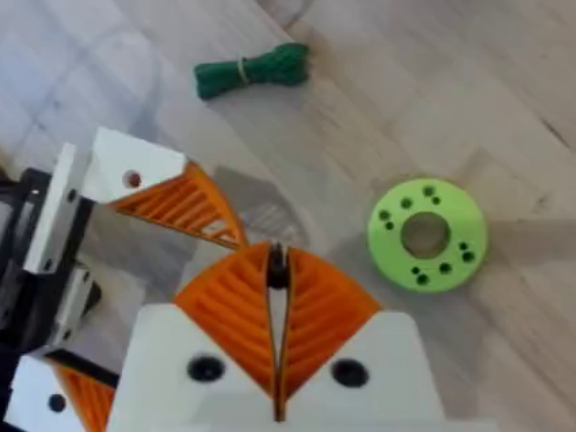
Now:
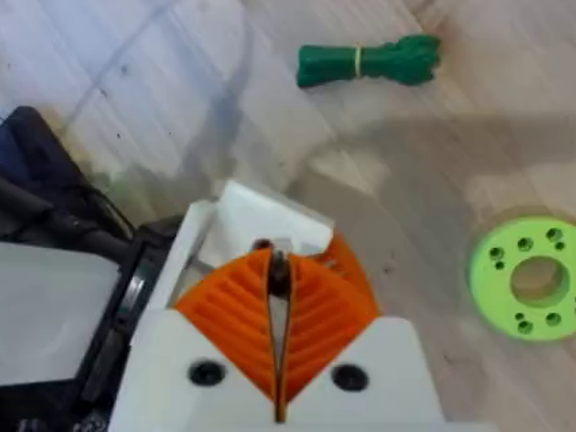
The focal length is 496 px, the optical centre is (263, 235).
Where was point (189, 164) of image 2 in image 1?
hidden
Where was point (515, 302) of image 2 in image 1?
[409, 257]
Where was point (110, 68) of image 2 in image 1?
[45, 105]
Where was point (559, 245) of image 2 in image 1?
[435, 200]
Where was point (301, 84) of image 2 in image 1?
[203, 96]
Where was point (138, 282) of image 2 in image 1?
[27, 211]
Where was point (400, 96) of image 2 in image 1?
[286, 96]
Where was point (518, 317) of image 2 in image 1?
[415, 271]
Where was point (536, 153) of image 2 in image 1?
[404, 127]
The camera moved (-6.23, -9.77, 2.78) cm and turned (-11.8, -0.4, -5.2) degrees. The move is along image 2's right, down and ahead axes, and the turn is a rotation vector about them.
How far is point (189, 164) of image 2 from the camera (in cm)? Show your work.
Match in image 1: hidden, so can't triangulate
Depth ≈ 40.9 cm
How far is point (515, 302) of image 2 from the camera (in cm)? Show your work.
Match in image 1: (409, 257)
Lens distortion: small
Without the rotation = (409, 257) rotated by (11.8, 0.4, 5.2) degrees = (416, 168)
Disparity in y = 168 - 302 = -134 px
Pixels from centre = 168 - 235 = -67 px
Depth = (focal length × move down - pixels from centre × move ahead) / disparity = (496 × (-9.77) - (-67) × 2.78) / (-134) = (-4845.92 - (-186.26)) / (-134) = -4659.66 / (-134) = 34.8 cm
